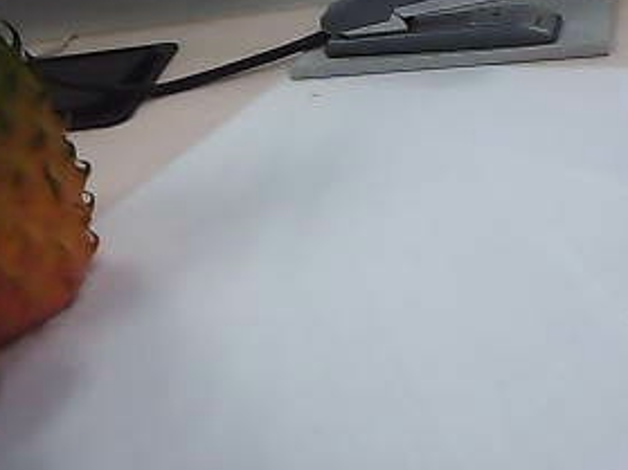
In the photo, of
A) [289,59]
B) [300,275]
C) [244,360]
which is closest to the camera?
[244,360]

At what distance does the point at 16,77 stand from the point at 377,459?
0.651 feet

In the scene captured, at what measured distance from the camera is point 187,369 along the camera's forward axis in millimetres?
380

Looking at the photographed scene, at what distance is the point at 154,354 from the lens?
39.4cm

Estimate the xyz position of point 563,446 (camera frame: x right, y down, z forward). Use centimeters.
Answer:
(7.4, 6.3, 30.6)

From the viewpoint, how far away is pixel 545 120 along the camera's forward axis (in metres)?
0.475

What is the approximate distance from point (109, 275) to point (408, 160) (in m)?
0.142

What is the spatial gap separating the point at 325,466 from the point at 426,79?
0.274m

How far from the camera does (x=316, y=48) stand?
2.003 ft

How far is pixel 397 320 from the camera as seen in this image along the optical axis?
0.375m

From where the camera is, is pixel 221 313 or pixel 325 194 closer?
pixel 221 313

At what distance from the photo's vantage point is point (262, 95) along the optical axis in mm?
573

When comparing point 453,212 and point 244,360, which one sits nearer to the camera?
point 244,360

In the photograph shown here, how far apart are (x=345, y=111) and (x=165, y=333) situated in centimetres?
18.0

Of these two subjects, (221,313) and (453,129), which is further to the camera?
(453,129)

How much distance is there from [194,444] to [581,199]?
182 millimetres

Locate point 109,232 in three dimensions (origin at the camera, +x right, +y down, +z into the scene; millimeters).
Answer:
(-92, -2, 479)

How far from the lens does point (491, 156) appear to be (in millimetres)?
458

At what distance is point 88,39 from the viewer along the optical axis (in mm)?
724

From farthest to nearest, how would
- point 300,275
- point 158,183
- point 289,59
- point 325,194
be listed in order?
point 289,59 > point 158,183 > point 325,194 > point 300,275

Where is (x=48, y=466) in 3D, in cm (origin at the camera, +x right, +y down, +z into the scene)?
(-8.6, 7.5, 35.6)

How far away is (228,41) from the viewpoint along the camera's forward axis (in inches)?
25.81

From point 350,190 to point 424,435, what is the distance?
0.161m
